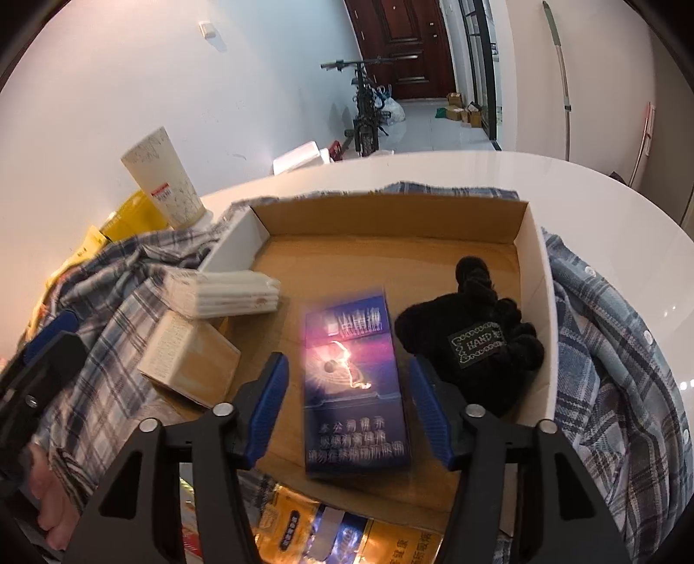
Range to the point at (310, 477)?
around 109 millimeters

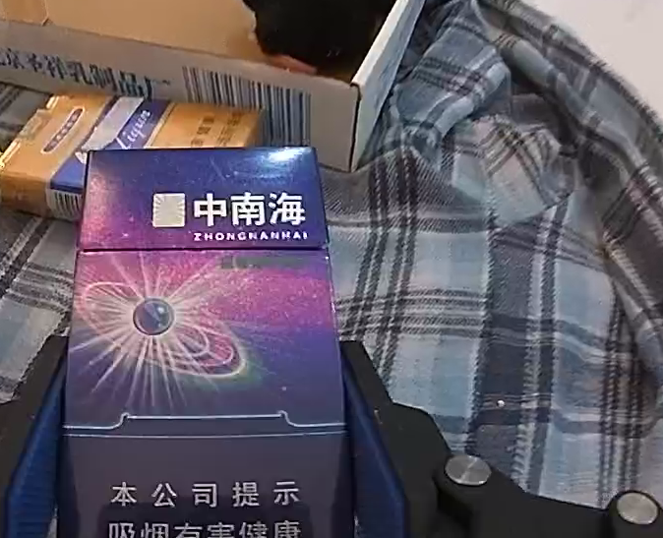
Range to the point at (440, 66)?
around 243 millimeters

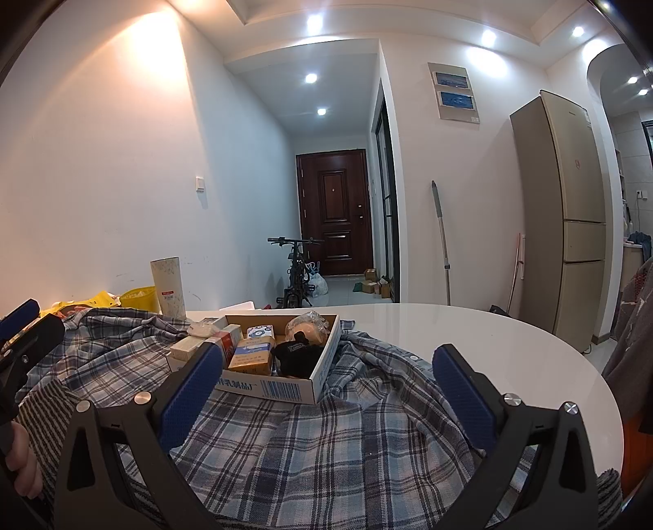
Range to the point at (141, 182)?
around 868 millimeters

